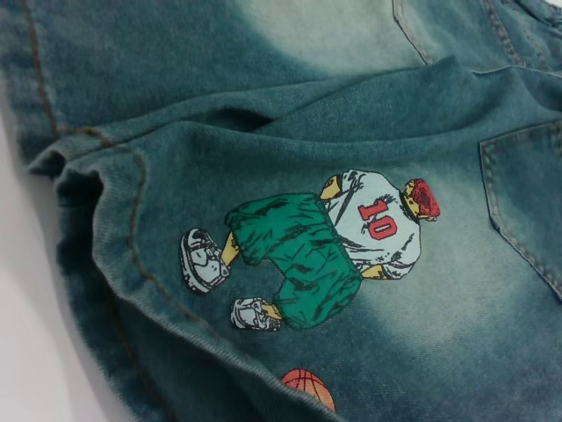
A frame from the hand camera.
From where the picture was taken, the spot at column 471, row 312 is about 29 centimetres away.
The direct distance between the printed basketball player at column 334, row 242 and the spot at column 83, row 212 works out to 12 centimetres.
Checking the printed basketball player at column 334, row 242 against the spot at column 510, row 347, the one with less depth is the printed basketball player at column 334, row 242.
